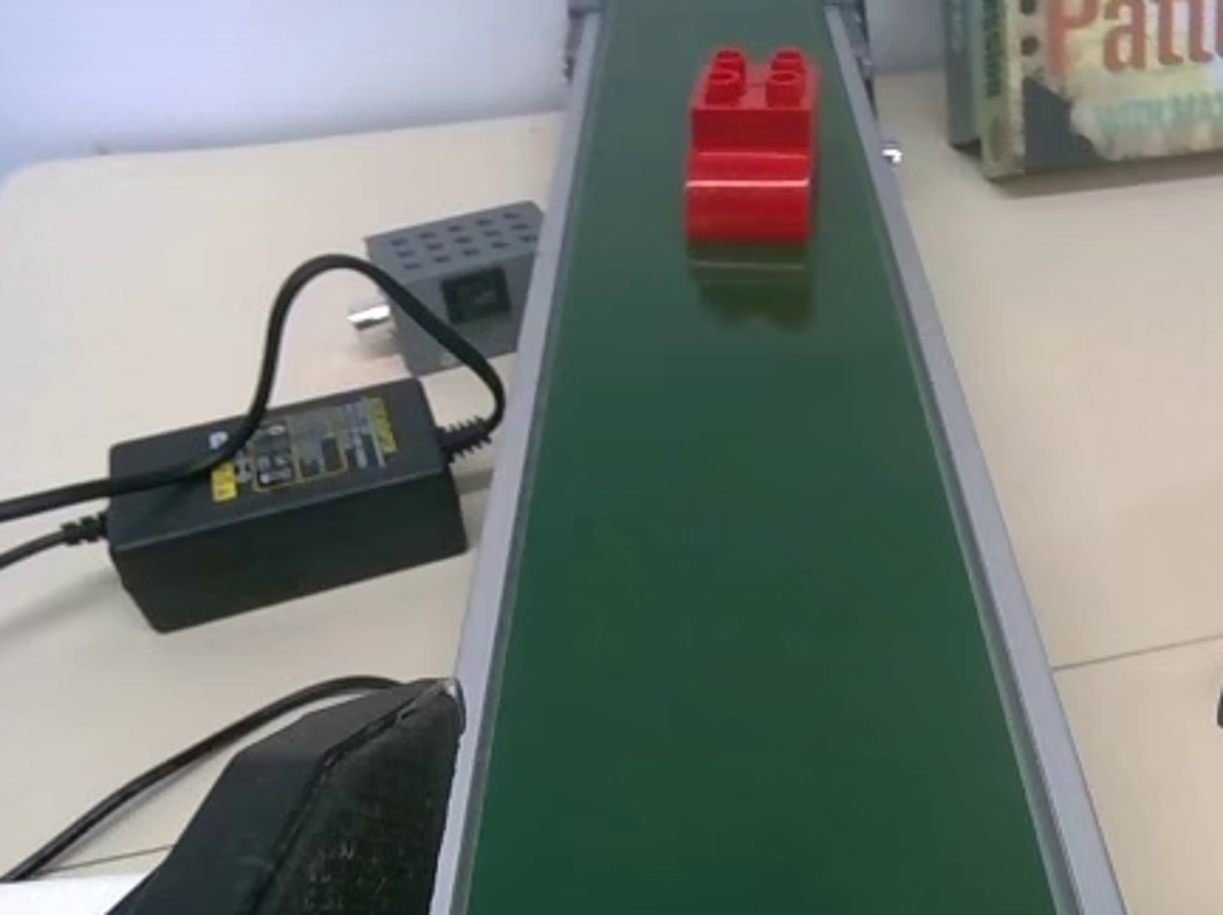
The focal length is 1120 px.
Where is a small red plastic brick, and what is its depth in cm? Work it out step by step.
Location: (749, 168)
Edge pixels: (689, 142), (813, 147)
Apparent size = sqrt((813 - 689)**2 + (147 - 142)**2) = 124 px
Actual size ~ 3.4 cm
Depth = focal length * actual size / apparent size = 1120 * 3.4 / 124 = 30.7 cm
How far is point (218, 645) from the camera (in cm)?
30.8
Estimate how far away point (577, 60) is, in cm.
41.7
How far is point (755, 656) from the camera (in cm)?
18.7
